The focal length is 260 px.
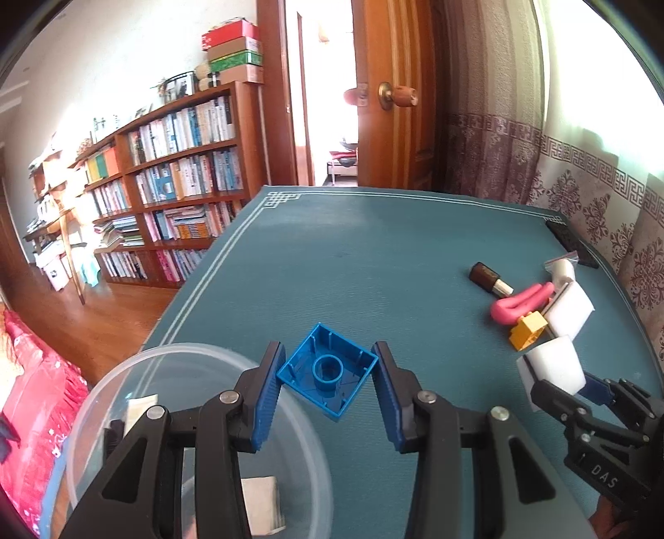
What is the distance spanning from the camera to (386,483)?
12.9 cm

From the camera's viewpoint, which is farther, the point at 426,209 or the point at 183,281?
the point at 183,281

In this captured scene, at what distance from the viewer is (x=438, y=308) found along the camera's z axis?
0.250 metres

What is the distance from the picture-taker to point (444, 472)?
44 mm

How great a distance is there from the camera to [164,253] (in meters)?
1.348

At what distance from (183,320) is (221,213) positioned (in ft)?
3.507

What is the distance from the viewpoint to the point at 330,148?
8.594ft

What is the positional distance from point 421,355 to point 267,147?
3.925 ft

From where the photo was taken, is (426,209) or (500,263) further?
(426,209)

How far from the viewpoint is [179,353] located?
0.601 feet

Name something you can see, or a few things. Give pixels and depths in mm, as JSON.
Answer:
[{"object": "tub", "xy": [199, 353], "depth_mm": 182}, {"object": "blue brick", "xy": [328, 371], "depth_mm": 105}]

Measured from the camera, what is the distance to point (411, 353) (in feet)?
0.696

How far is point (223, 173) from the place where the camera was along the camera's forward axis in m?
1.042

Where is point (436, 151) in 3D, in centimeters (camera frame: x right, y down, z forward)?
(42.2, -51.2, 82.2)

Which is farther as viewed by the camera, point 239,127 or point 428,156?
point 239,127

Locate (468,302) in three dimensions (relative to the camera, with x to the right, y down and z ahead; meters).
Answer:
(0.158, 0.020, 0.254)

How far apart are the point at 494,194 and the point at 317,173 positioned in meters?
2.411

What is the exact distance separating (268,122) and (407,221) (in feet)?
3.233
